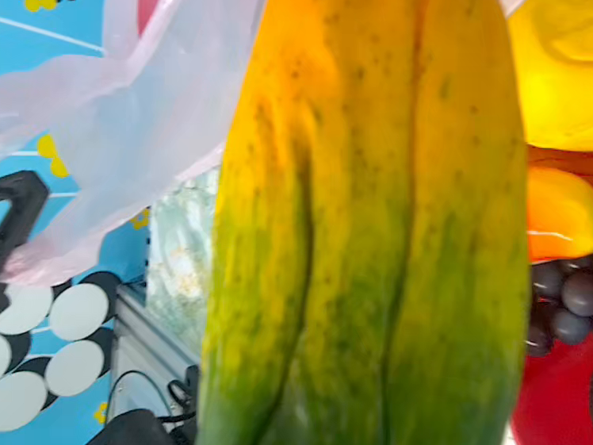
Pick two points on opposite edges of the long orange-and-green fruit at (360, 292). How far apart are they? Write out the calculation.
True span ≈ 4.0 cm
Edge pixels: (213, 279), (525, 308)
Apparent span = √((525 − 213)² + (308 − 279)²) = 313 px
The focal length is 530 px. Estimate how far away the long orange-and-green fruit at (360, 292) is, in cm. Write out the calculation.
Distance from the camera = focal length × true span / apparent span = 530 × 4.0 / 313 = 6.8 cm
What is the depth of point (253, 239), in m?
0.065
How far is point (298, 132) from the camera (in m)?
0.066
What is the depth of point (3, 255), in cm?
27.2
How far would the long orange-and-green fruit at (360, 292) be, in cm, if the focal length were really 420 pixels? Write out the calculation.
Distance from the camera = focal length × true span / apparent span = 420 × 4.0 / 313 = 5.4 cm
